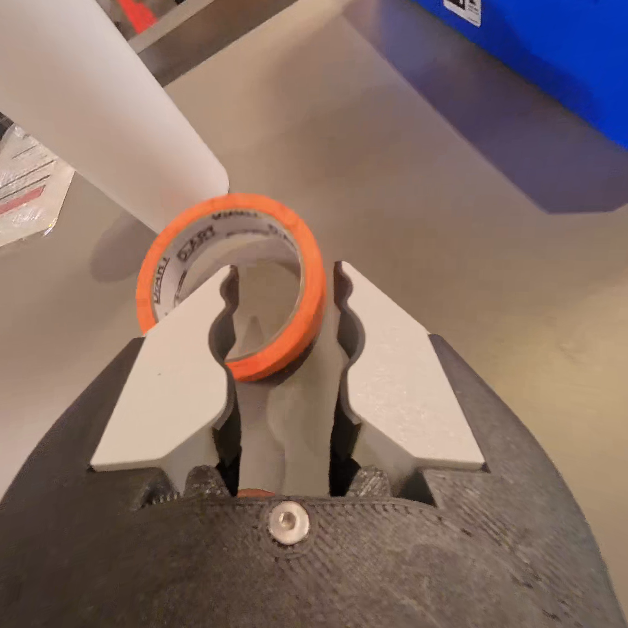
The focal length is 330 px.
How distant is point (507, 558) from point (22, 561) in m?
0.07

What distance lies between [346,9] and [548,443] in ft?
1.14

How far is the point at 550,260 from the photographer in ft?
0.49

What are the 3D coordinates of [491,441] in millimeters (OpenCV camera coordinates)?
(35, 25, 70)

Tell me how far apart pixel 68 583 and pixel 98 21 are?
0.687 feet

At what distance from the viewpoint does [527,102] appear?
0.18 meters

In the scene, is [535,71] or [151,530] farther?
[535,71]

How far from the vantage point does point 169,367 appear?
0.264 ft

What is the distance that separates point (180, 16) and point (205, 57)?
0.15m

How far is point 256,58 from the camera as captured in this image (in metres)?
0.30

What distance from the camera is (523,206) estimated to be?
161 mm

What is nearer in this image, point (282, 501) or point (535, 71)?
point (282, 501)

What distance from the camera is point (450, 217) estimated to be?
17.1 cm

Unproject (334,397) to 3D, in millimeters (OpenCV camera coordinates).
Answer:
(8, 39, 157)

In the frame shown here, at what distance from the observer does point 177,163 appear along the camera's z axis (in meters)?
0.19

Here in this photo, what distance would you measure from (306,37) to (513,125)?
209 mm

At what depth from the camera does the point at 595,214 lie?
0.489 feet

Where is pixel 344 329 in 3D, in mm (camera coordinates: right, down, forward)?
(9, 5, 108)

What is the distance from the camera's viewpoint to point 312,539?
0.164ft

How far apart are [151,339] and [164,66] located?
17.02 inches
